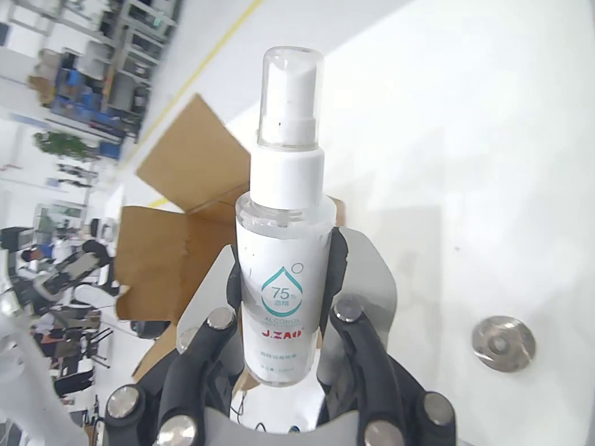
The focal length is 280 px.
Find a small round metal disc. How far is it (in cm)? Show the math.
Location: (503, 343)
Edge pixels: (503, 316), (503, 372)
Size in the image = 372 - 316 = 56 px
Physical size ≈ 5.6 cm
Depth = focal length · physical size / size in the image = 280 · 5.6 / 56 = 28.0 cm
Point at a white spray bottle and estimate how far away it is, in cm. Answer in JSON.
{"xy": [283, 229], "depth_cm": 9.4}
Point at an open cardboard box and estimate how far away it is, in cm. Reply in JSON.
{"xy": [173, 257], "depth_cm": 57.1}
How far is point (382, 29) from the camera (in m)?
0.425
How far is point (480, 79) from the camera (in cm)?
30.7
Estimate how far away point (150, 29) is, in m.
4.150
